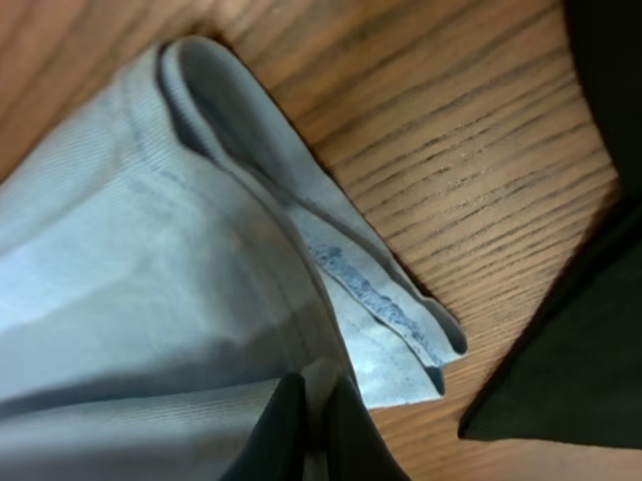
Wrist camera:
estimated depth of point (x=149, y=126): 11 cm.
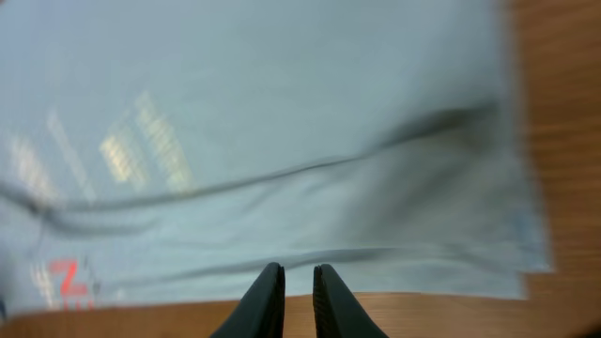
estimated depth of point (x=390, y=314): 24 cm.
